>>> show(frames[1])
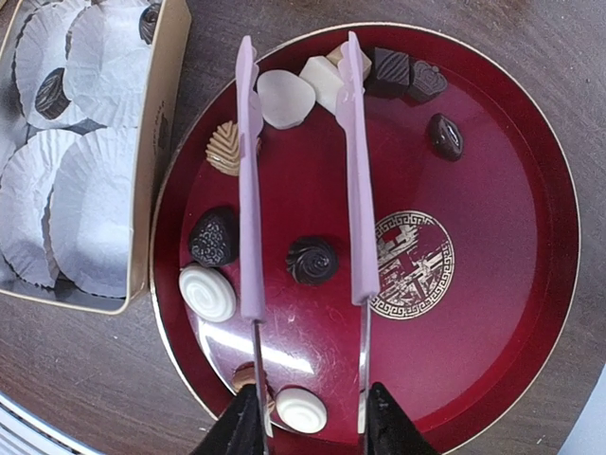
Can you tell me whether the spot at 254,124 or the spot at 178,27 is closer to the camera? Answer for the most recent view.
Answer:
The spot at 254,124
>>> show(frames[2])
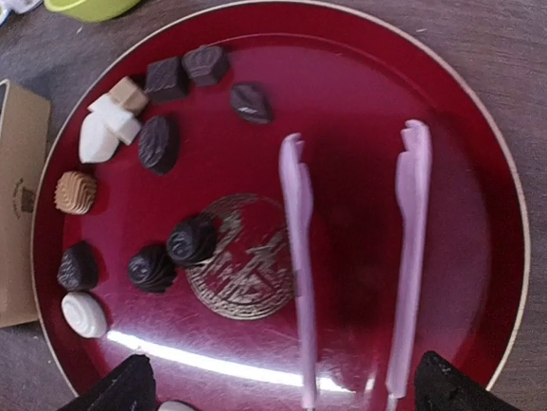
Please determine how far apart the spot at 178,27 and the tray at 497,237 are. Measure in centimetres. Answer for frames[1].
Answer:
25.3 centimetres
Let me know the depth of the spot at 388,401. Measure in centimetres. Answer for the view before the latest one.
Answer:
7.6 centimetres
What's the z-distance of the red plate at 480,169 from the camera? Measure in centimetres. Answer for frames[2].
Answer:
14.9 centimetres
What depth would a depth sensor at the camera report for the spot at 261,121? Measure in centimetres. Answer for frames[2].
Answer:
17.8 centimetres
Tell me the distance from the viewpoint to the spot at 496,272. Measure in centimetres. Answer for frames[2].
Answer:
14.1 centimetres
